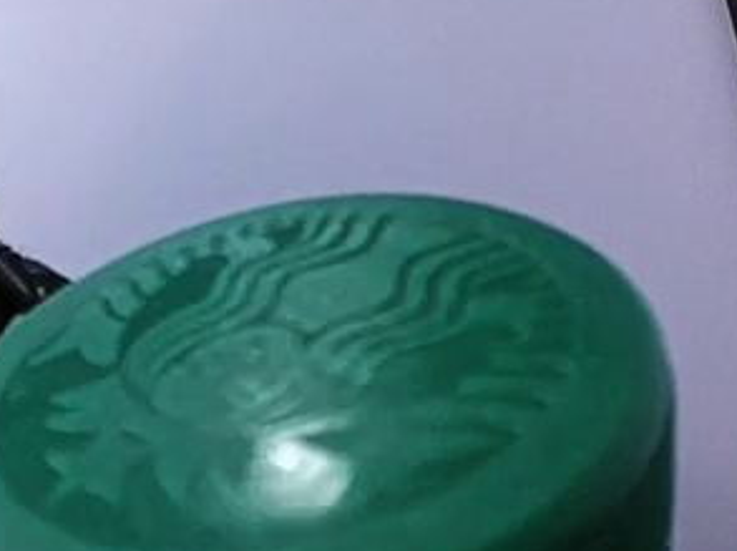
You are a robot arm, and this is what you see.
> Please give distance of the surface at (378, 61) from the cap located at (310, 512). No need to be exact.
551 millimeters
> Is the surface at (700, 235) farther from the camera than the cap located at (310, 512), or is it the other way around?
the surface at (700, 235)
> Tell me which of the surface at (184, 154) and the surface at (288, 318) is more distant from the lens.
the surface at (184, 154)
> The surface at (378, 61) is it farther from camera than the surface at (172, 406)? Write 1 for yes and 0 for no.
1
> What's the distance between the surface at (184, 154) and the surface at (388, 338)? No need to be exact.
497 millimeters
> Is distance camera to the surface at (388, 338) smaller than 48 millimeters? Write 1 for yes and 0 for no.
0
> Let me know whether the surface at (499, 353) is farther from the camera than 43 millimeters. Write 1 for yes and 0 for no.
1
